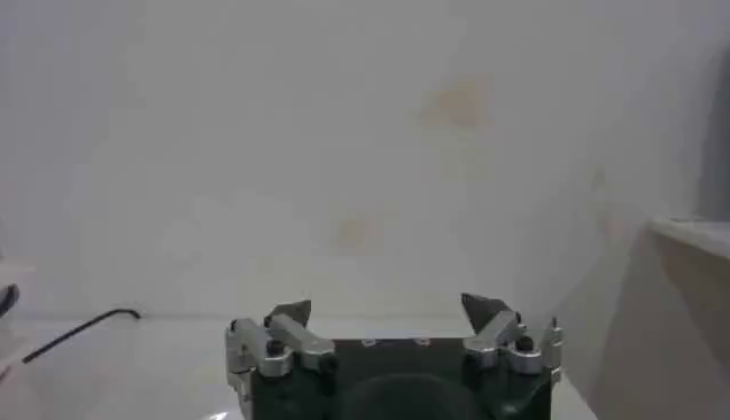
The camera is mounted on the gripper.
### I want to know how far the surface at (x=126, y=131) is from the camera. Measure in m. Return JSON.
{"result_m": 0.550}

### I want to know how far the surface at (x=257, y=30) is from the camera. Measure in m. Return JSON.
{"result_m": 0.513}

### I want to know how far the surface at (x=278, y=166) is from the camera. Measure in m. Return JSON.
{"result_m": 0.553}

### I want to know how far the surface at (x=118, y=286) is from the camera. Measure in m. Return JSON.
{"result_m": 0.602}

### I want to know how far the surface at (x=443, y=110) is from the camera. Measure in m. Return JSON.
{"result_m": 0.529}

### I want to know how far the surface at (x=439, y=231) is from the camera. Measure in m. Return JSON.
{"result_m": 0.566}

